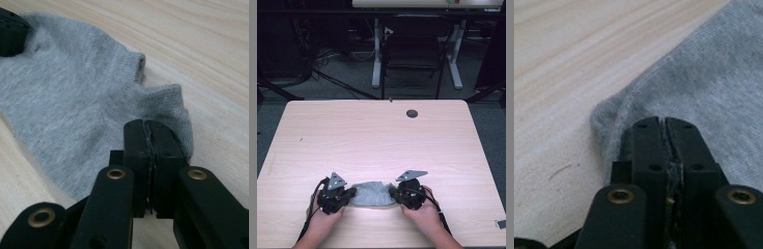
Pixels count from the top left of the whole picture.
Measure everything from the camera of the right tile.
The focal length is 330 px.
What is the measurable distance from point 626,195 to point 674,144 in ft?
0.071

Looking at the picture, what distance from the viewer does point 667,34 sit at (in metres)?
0.153

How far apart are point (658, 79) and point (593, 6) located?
69 mm

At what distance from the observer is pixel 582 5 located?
0.514 ft

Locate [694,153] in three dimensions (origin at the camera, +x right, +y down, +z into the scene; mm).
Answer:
(14, 7, 82)

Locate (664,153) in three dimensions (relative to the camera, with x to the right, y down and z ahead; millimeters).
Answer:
(7, 7, 85)

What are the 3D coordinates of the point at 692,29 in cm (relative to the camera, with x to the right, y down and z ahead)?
(2.6, -4.5, 15.6)

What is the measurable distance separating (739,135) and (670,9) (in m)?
0.082

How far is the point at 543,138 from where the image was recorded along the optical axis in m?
0.120

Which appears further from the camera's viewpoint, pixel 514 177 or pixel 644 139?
pixel 514 177

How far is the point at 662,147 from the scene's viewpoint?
88 mm

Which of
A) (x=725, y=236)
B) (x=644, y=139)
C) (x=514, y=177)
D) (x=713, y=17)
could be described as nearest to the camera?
(x=725, y=236)

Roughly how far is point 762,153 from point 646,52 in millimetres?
69

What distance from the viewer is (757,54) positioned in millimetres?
129

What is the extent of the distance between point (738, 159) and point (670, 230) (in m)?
0.036

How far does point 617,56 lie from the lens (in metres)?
0.143

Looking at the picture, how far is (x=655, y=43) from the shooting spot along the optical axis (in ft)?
0.491

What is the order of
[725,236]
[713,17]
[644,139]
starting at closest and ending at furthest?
[725,236], [644,139], [713,17]

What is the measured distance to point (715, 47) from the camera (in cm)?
12.0

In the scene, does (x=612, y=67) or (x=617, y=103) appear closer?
(x=617, y=103)

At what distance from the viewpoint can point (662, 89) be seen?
111 mm

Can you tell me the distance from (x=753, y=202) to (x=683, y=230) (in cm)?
1.9

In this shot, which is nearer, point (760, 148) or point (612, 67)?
point (760, 148)
